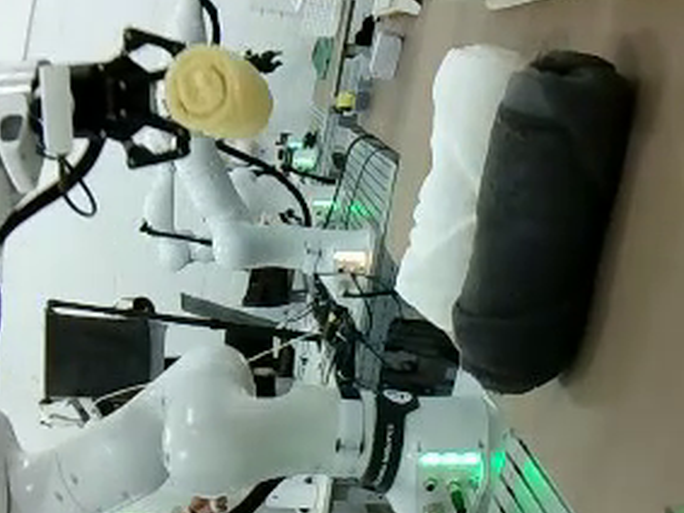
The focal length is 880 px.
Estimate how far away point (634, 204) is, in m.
0.501
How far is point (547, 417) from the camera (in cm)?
58.1
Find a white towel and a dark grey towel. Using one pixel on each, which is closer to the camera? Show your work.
White towel: pixel (450, 173), depth ~ 66.3 cm
Dark grey towel: pixel (540, 211), depth ~ 50.5 cm
Compare the depths: 50.5 < 66.3
Answer: dark grey towel
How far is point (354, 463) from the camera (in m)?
1.039
